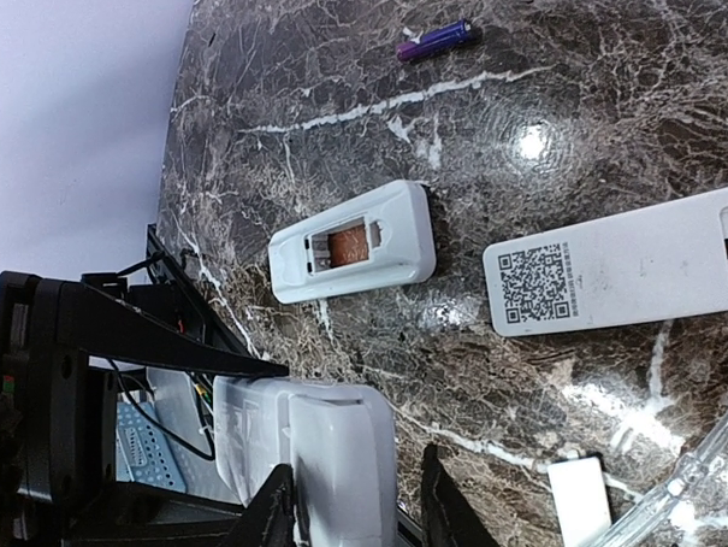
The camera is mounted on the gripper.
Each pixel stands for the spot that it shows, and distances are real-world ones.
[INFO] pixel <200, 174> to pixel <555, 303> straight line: 39.8 cm
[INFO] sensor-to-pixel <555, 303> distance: 13.1 cm
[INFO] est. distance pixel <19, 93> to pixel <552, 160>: 64.7 cm
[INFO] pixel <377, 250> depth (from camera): 19.2 cm
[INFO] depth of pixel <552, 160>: 14.8 cm
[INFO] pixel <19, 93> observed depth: 40.0 cm
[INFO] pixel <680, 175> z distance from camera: 11.1 cm
